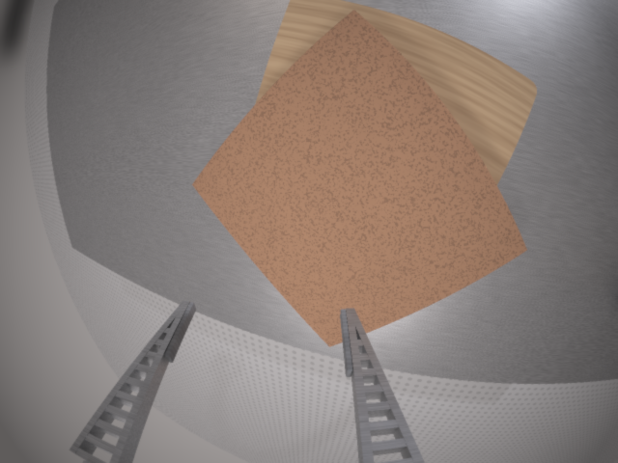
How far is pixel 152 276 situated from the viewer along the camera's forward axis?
45.3 centimetres

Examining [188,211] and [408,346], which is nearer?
[408,346]

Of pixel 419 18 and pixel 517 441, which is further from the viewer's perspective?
pixel 517 441

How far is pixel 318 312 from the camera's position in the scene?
0.29 m

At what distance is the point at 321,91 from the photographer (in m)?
0.20

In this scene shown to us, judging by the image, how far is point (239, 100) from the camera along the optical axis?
0.26m

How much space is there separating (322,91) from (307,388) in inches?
65.44

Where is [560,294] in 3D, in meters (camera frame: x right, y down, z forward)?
(0.297, 0.075, 0.207)

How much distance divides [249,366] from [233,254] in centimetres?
151.9

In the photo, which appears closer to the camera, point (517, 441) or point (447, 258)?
point (447, 258)

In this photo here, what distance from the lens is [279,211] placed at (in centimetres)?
25.5

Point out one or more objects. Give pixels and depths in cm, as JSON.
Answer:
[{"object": "box", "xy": [358, 187], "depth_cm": 21.9}]

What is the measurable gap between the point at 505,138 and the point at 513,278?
0.15 metres

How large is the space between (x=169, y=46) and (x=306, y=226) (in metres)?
0.30

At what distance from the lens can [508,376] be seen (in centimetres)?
26.9

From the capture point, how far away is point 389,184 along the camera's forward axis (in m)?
0.21

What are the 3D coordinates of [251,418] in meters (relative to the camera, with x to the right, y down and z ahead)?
(-0.529, 1.719, 1.984)

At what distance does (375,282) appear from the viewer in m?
0.25
